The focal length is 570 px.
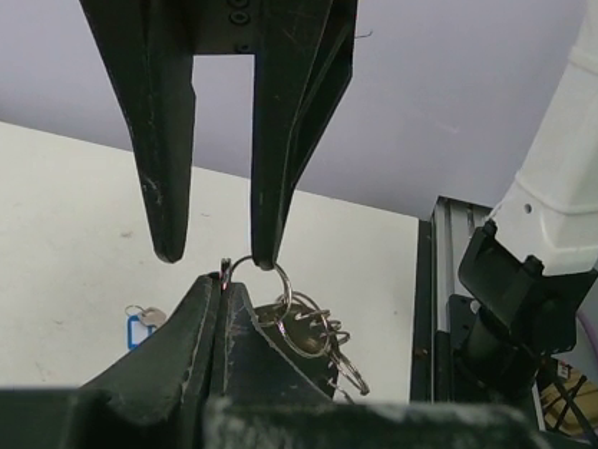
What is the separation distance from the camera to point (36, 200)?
0.64 m

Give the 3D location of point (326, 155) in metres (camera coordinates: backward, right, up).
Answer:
(-0.771, 0.035, 0.093)

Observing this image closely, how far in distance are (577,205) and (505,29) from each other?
0.33m

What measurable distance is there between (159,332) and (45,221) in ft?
1.86

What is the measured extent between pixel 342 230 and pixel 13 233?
0.37 meters

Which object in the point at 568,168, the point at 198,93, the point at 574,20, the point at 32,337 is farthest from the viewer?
the point at 198,93

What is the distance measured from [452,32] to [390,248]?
256 mm

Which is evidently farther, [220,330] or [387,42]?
[387,42]

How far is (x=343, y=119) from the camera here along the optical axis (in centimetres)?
74.0

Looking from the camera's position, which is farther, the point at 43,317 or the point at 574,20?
the point at 574,20

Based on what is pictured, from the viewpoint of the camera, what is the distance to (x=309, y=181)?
79.7 centimetres

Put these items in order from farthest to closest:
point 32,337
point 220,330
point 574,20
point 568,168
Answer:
point 574,20
point 32,337
point 568,168
point 220,330

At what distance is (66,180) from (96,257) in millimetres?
165

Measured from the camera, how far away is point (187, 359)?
0.295ft

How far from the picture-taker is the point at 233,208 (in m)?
0.69

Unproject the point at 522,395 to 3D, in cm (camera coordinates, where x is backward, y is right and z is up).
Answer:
(-49.7, 18.9, -14.5)

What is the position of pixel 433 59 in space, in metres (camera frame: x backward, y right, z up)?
(-0.680, 0.157, 0.193)

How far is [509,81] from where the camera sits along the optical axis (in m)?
0.68

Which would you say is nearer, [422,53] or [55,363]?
[55,363]

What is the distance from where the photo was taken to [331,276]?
0.61 meters

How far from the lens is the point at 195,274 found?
22.59 inches

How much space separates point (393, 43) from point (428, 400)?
0.41 m

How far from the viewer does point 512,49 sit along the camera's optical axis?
659 mm
